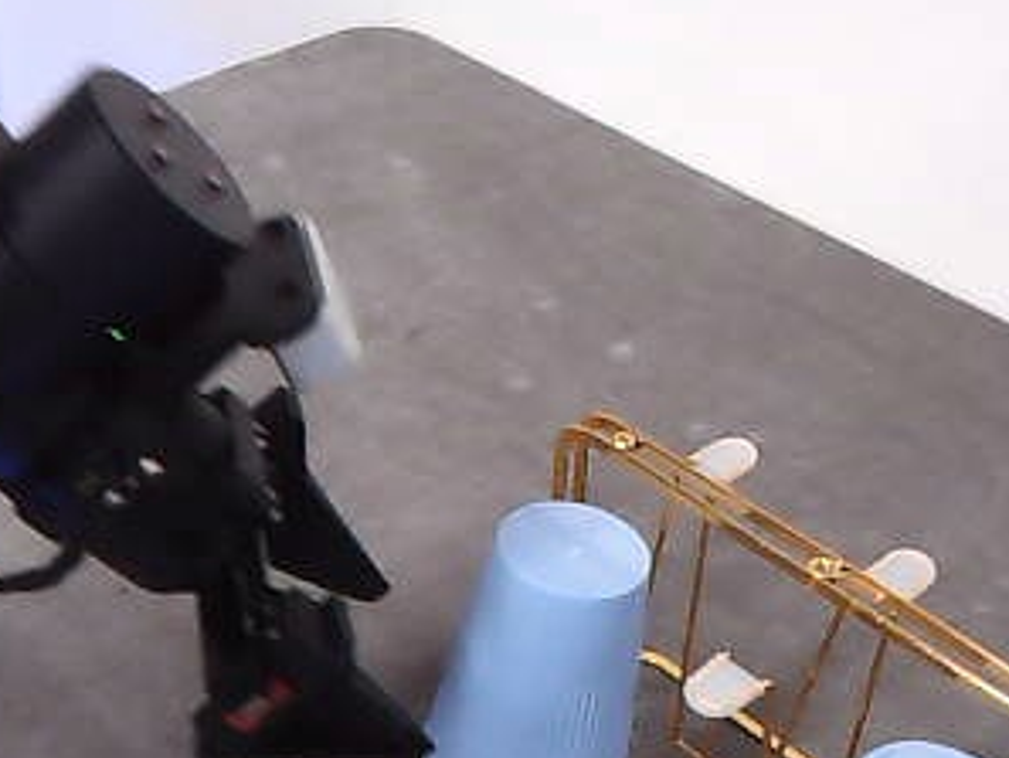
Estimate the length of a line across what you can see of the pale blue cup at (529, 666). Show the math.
Physical size ≈ 6.7 cm
Opposite edges: (452, 657), (634, 680)
Apparent size = √((634 - 452)² + (680 - 657)²) = 183 px
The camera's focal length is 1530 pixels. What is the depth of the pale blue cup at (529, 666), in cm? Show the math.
Depth = focal length · physical size / apparent size = 1530 · 6.7 / 183 = 56.0 cm
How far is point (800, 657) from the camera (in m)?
0.70
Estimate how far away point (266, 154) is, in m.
1.01
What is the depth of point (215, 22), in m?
1.30
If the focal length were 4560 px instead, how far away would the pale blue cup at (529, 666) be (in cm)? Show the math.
Depth = focal length · physical size / apparent size = 4560 · 6.7 / 183 = 167.0 cm
